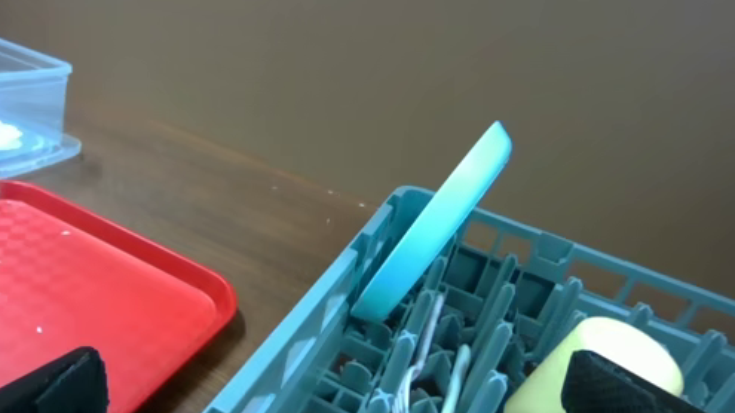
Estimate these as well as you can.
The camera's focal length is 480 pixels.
* **viewer distance to the surface at x=355, y=8:** 58.4 cm
* **viewer distance to the surface at x=364, y=113:** 62.5 cm
* **viewer distance to the surface at x=158, y=213:** 49.8 cm
* **viewer distance to the surface at x=174, y=309:** 37.1 cm
* **viewer distance to the surface at x=88, y=73:** 74.9 cm
* **viewer distance to the surface at x=101, y=309:** 35.0 cm
* **depth of the surface at x=523, y=217:** 60.5 cm
